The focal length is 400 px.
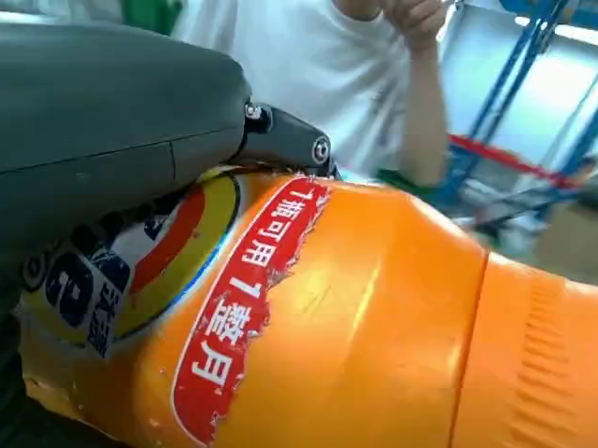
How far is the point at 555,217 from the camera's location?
68.2cm

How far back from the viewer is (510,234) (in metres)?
0.765

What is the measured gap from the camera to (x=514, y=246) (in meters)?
0.737

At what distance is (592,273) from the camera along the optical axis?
24.96 inches
